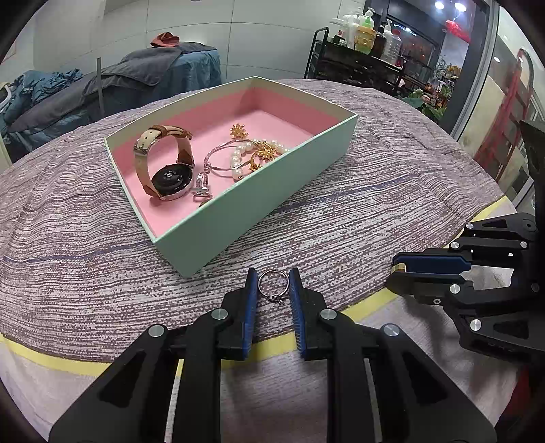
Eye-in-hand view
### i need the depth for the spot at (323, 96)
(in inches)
Approximately 12.6 inches.

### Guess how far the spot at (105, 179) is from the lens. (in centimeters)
Its depth is about 17.2 centimeters.

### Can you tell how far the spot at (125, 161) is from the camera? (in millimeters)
That's 170 millimeters.

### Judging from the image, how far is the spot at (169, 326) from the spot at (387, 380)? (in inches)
My estimate is 4.5 inches.

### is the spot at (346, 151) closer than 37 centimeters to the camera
yes

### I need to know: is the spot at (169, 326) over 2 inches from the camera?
yes

